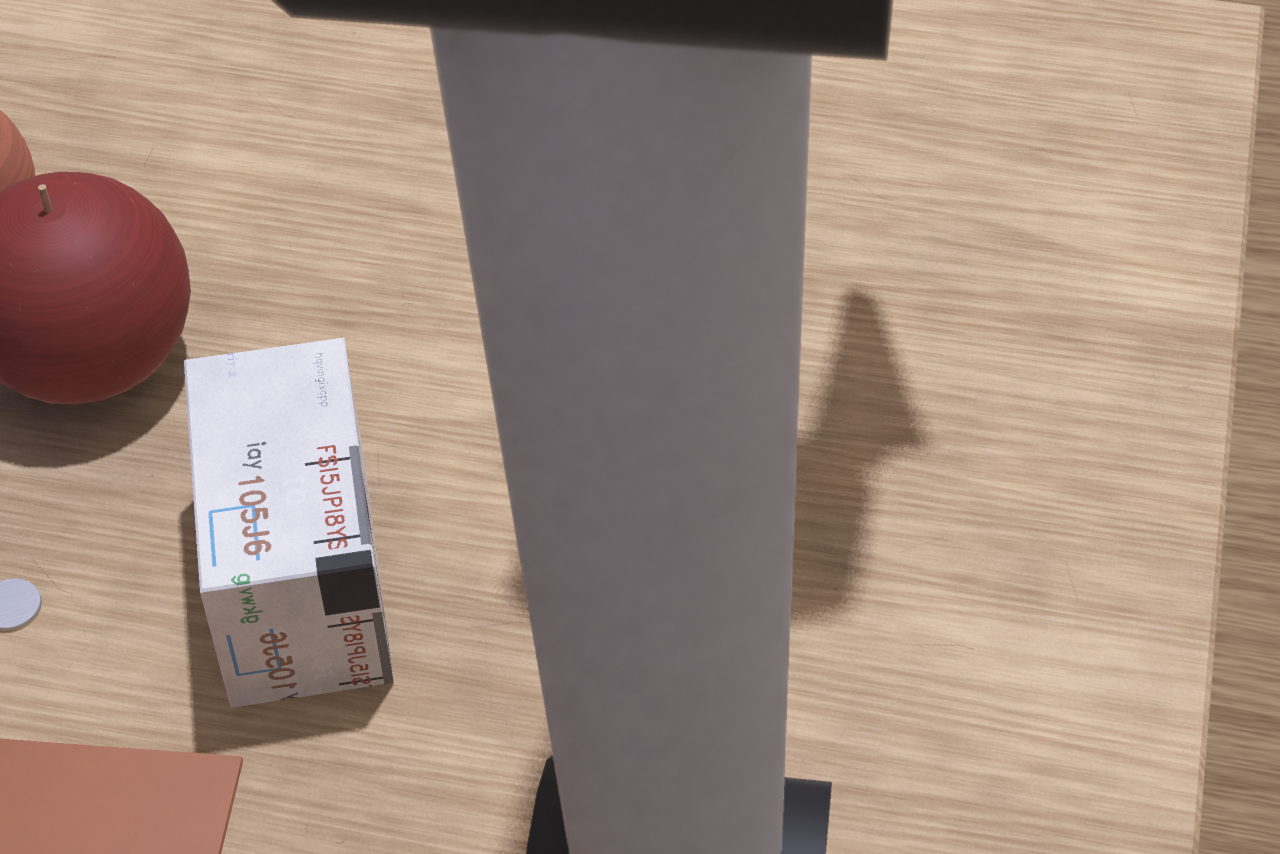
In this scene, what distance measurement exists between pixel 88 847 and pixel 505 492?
0.178m

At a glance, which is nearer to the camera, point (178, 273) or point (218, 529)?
point (218, 529)

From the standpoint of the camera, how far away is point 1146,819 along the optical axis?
700 mm

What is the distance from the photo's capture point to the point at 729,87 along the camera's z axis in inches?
11.07

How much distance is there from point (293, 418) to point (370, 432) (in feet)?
0.255

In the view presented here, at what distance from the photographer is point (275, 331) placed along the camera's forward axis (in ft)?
2.734

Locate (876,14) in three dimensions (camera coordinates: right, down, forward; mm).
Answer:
(25, -43, 249)

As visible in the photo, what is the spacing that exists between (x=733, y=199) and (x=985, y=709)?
0.451 m

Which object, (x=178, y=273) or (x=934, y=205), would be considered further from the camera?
(x=934, y=205)

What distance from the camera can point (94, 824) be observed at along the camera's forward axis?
2.302 feet

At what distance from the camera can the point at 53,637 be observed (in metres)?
0.749

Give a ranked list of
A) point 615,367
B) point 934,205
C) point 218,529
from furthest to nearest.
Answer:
point 934,205 → point 218,529 → point 615,367

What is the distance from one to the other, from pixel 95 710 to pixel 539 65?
500 millimetres

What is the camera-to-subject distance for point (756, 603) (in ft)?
1.321

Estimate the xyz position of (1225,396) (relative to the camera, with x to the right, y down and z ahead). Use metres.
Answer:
(0.198, -0.010, 0.806)

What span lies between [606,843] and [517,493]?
0.130 metres

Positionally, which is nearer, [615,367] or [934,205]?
[615,367]

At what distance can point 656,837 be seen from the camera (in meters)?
0.473

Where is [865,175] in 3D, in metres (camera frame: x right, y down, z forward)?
(0.083, -0.093, 0.879)

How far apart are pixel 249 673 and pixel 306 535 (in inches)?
2.04

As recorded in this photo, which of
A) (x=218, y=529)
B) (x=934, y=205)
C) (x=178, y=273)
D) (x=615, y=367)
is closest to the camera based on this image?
(x=615, y=367)

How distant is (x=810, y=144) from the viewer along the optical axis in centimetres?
89.1

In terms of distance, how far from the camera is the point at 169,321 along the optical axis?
786mm
